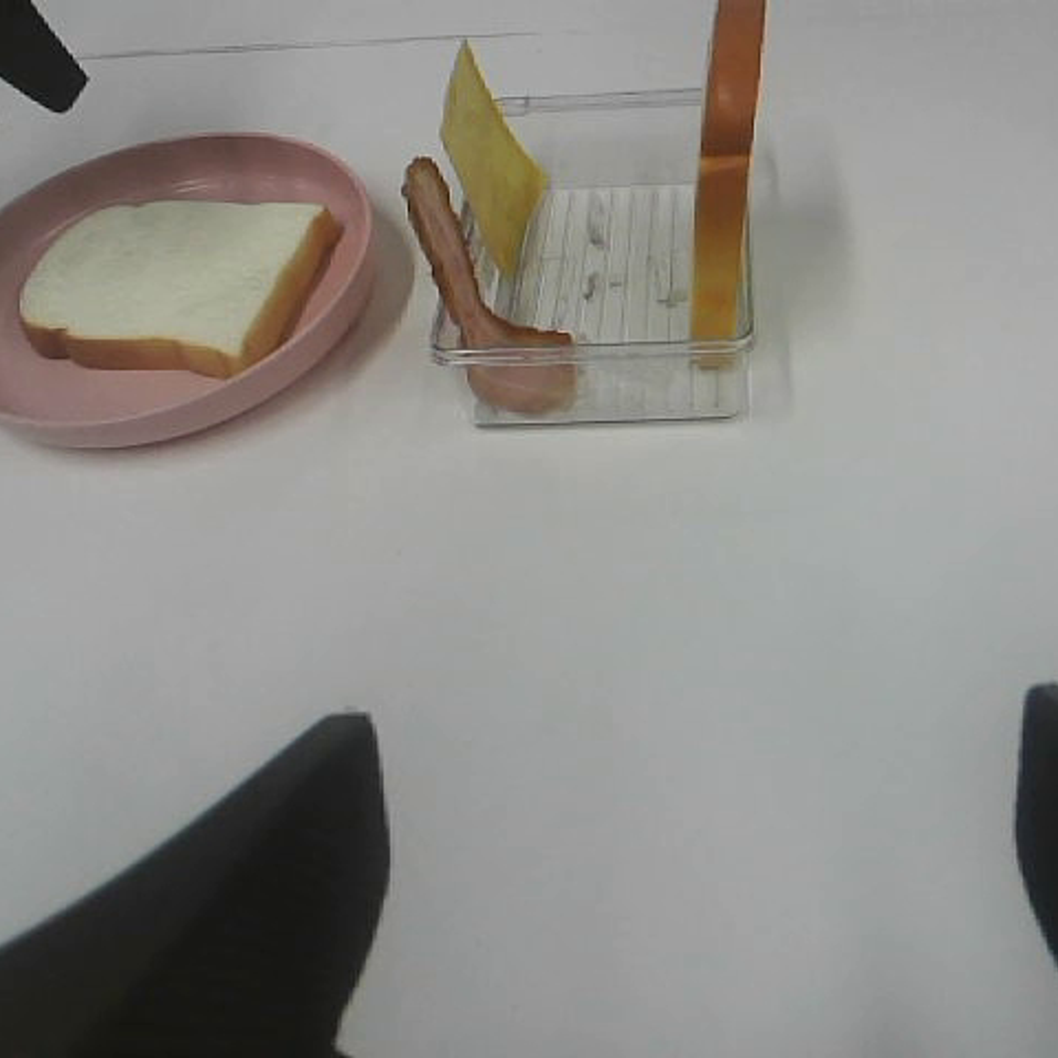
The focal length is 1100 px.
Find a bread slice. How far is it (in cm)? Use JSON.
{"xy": [190, 285], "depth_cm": 51.5}
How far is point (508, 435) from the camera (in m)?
0.479
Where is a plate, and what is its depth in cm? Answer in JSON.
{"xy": [58, 402], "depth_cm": 49.9}
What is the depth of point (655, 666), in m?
0.399
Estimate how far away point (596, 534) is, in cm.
44.1
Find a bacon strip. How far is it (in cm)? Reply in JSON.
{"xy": [514, 386], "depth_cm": 46.3}
